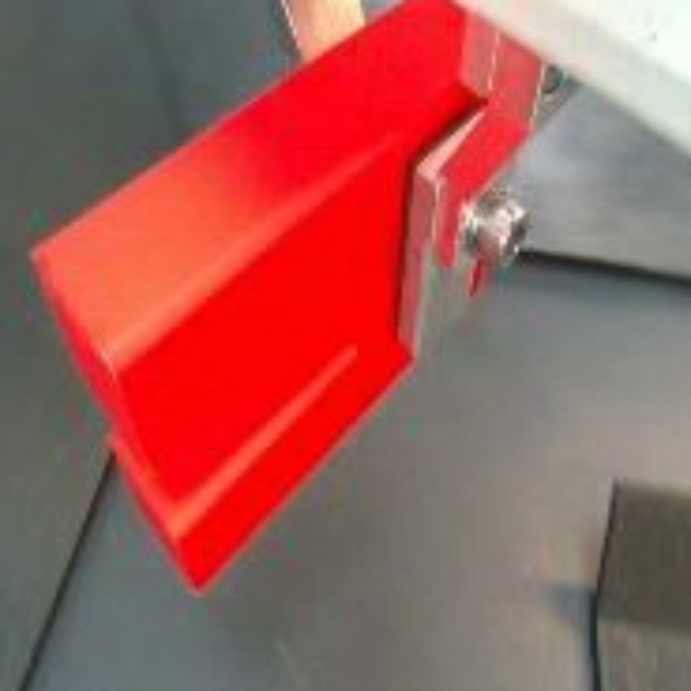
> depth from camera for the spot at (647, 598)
~0.215 metres
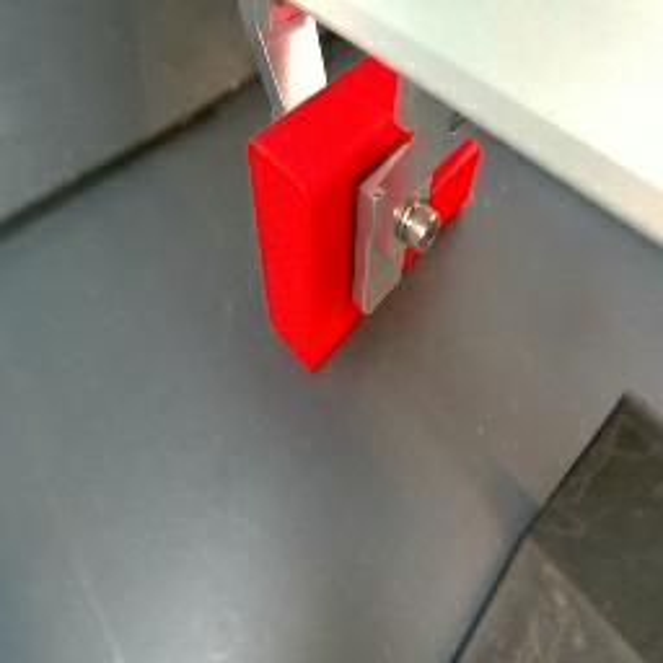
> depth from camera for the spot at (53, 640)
~0.111 metres
